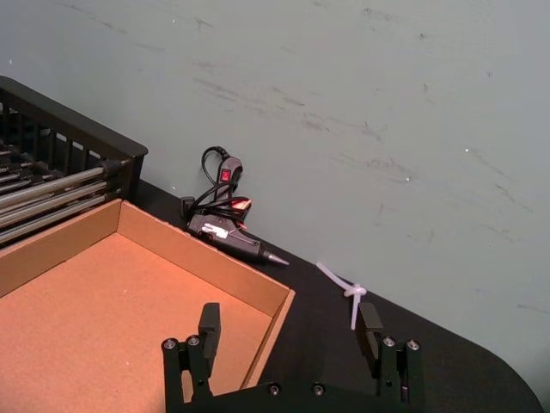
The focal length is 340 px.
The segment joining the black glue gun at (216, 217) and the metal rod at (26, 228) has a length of 18.1 cm.
